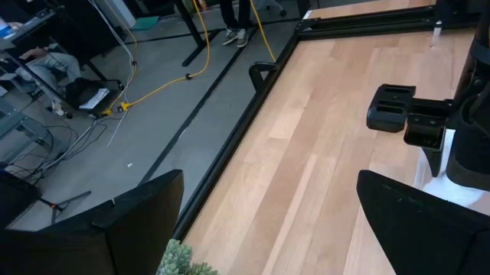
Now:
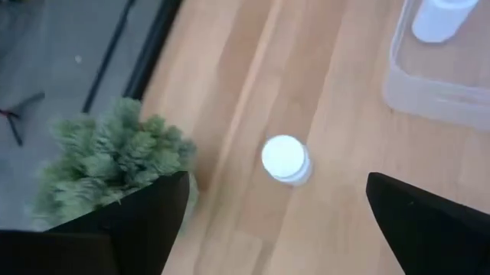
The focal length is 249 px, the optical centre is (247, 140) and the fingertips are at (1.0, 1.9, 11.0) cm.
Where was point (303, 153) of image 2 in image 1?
out of view
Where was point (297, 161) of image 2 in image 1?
out of view
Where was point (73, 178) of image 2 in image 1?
out of view
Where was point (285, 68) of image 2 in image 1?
[316, 224]
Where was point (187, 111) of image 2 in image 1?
[223, 258]
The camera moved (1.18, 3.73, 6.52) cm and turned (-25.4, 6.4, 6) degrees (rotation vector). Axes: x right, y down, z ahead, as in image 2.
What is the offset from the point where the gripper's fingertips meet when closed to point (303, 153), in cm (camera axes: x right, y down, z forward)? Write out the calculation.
In image 1: out of view, so can't triangulate
Depth by eye ~ 20.1 cm
Right of the camera = (x - centre x) * depth / focal length = (303 - 247) * 20.1 / 249 = 4.5 cm
Down from the camera = (y - centre y) * depth / focal length = (153 - 140) * 20.1 / 249 = 1.0 cm
Offset = (right, down, depth) - fingertips = (4.5, 1.0, 20.1) - (1.0, 1.9, 11.0) = (3.5, -0.9, 9.1) cm
Between the fingers? no
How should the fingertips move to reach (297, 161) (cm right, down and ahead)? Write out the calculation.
In image 1: out of view, so can't triangulate
Depth by eye ~ 19.9 cm
Right of the camera = (x - centre x) * depth / focal length = (297 - 247) * 19.9 / 249 = 4.0 cm
Down from the camera = (y - centre y) * depth / focal length = (161 - 140) * 19.9 / 249 = 1.7 cm
Offset = (right, down, depth) - fingertips = (4.0, 1.7, 19.9) - (1.0, 1.9, 11.0) = (3.0, -0.2, 8.9) cm
Between the fingers? no
